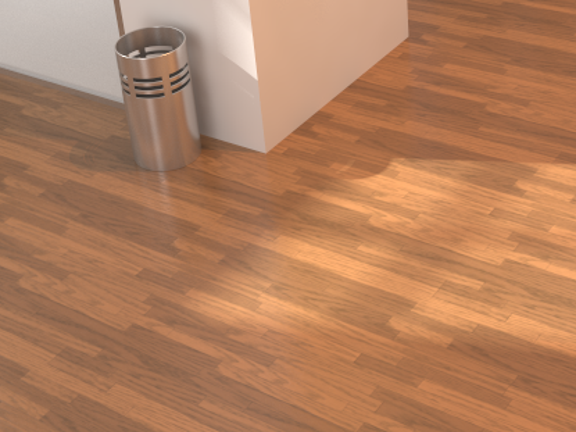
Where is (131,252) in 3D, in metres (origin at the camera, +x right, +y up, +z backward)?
(-0.50, -0.12, -3.95)

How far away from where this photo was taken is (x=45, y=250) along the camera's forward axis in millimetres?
3990

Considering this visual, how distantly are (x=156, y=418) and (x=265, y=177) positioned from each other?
1183 mm

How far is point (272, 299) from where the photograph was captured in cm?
369

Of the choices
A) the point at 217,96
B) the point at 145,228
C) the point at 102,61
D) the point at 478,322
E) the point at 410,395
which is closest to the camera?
the point at 410,395

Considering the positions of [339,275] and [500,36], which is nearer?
[339,275]

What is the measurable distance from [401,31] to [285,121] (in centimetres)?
82

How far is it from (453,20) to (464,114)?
2.53 ft

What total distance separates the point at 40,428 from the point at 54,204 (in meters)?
1.09

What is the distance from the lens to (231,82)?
428cm

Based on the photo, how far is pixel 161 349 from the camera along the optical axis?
3543 mm

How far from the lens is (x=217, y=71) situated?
4.30 m

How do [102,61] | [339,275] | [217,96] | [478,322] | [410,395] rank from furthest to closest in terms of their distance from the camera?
[102,61] > [217,96] > [339,275] > [478,322] > [410,395]

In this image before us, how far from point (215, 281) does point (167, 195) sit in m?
0.53

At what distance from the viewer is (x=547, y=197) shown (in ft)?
13.1

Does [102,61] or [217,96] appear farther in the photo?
[102,61]

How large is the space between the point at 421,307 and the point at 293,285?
393 millimetres

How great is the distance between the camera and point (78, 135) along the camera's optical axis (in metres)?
4.59

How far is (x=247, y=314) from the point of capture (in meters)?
3.64

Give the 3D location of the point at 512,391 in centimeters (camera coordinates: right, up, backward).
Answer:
(58, -45, -330)

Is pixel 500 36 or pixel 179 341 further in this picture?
pixel 500 36

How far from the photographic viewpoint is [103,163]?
174 inches

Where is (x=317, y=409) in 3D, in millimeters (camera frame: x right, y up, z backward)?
(74, -506, -3297)
